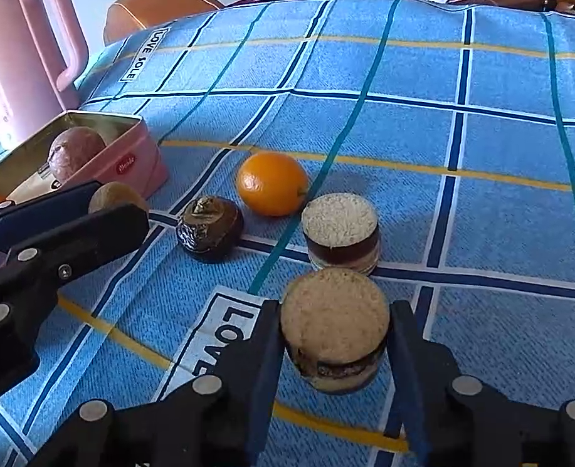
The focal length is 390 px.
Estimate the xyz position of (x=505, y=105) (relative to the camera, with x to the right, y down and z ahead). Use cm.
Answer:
(16.2, -9.6, 24.5)

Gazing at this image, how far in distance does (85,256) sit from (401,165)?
0.182m

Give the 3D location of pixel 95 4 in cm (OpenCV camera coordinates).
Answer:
(-116.8, -129.4, 175.6)

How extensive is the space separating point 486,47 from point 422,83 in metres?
0.074

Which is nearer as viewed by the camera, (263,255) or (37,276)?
(37,276)

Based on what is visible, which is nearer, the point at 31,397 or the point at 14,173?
the point at 31,397

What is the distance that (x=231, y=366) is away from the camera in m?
0.089

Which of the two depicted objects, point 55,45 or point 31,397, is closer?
point 31,397

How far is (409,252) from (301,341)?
0.092 meters

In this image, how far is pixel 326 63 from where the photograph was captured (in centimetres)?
31.9

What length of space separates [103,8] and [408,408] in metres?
2.451

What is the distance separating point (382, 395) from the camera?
132mm

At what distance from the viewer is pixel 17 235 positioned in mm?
127

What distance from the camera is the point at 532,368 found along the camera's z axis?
118 mm

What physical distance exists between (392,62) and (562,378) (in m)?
0.279

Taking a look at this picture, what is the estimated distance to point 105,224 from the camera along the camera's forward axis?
0.121 meters

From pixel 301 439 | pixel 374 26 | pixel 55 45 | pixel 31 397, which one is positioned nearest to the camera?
pixel 301 439

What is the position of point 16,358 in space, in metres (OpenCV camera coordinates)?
(-0.066, 0.031, 0.072)

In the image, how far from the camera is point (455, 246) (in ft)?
0.564

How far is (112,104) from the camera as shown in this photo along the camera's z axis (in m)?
0.404

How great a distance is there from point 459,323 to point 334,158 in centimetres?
13.7

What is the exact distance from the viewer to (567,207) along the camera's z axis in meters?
0.169

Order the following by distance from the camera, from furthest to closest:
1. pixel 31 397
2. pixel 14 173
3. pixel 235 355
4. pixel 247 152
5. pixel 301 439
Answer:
pixel 14 173 → pixel 247 152 → pixel 31 397 → pixel 301 439 → pixel 235 355
